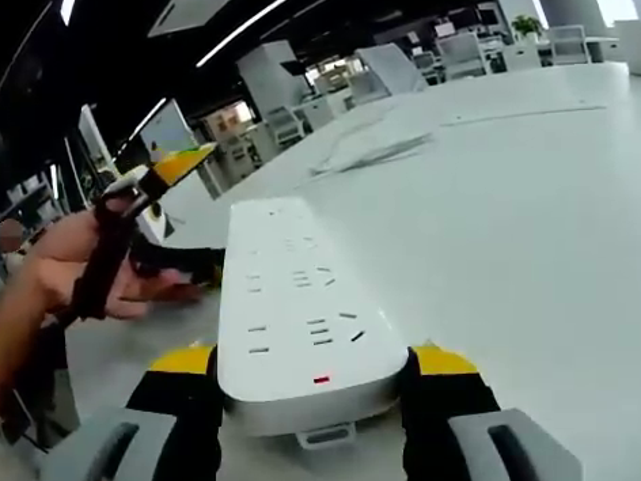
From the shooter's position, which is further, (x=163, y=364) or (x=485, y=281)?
(x=485, y=281)

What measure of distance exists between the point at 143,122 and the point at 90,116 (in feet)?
8.544

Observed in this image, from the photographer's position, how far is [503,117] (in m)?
0.345

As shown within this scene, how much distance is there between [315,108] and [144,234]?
3.560 m

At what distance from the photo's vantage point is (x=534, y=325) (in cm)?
10.4

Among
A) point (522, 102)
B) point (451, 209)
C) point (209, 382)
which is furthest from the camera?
point (522, 102)

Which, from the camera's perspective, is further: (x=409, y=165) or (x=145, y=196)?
(x=409, y=165)

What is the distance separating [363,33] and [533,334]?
15.426 ft

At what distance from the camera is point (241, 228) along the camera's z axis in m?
0.203

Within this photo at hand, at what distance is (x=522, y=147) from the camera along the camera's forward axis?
24.7 centimetres

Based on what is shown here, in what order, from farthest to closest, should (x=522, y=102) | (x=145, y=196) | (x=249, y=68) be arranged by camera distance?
(x=249, y=68), (x=522, y=102), (x=145, y=196)

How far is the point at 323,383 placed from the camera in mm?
83

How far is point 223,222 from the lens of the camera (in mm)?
433

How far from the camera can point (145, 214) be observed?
0.862 feet

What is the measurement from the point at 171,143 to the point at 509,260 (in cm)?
265.8

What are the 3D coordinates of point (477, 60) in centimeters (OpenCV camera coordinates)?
(156.0, -172.0, 207.7)

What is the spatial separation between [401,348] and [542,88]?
63.3cm

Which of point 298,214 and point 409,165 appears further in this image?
point 409,165

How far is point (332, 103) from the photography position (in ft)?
10.964

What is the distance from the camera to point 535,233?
15.0 cm

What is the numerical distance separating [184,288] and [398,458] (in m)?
0.227

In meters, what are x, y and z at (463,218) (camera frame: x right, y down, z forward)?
(0.110, -0.016, 0.200)

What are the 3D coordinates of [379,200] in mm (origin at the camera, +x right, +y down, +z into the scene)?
(59, -40, 281)
